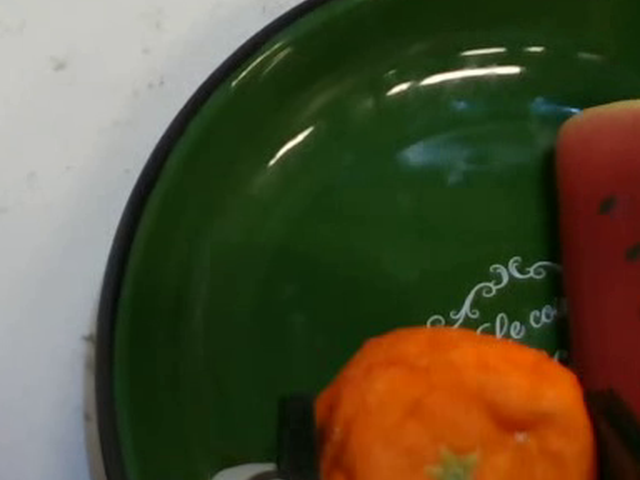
What's the distance from my viewpoint to pixel (622, 427)?

About 0.168 m

What's the distance from my viewpoint to pixel (84, 27)?

About 0.298 m

What's the distance from my viewpoint to pixel (30, 159)?

About 0.283 m

What's the distance from my viewpoint to pixel (284, 159)?

About 0.279 m

What's the distance from my viewpoint to pixel (169, 357)?

About 0.253 m

What's the distance from my viewpoint to pixel (455, 309)?

About 0.275 m

I want to know how far pixel (520, 79) is from the camera.

About 0.294 m

how far is it pixel (84, 27) to pixel (30, 159)

About 0.045 m

